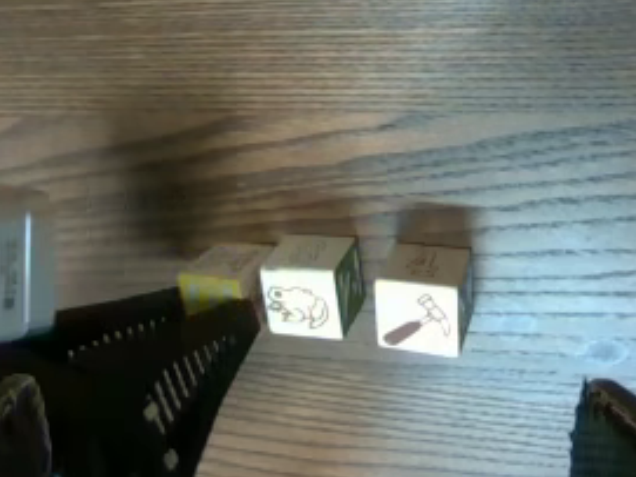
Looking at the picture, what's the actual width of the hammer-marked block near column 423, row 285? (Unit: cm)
3.4cm
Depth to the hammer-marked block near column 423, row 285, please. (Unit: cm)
26.7cm
